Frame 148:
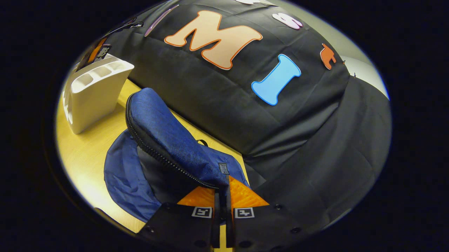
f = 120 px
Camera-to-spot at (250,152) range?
Approximately 0.623 m.
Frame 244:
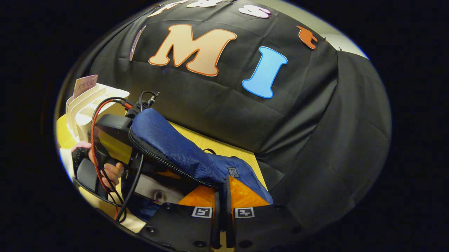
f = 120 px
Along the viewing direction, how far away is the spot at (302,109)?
Approximately 0.497 m.
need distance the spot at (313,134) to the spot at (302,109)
Approximately 0.229 m.
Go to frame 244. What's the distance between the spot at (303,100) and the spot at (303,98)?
Approximately 0.022 m.
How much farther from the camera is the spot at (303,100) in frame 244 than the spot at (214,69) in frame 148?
0.080 m.
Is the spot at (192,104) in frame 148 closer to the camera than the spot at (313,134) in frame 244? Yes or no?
Yes.
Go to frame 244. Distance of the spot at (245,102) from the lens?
Approximately 0.483 m.
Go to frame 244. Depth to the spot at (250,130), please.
Approximately 0.548 m.
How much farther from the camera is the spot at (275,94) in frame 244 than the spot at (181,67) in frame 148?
0.083 m.
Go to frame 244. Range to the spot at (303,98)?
Approximately 0.469 m.
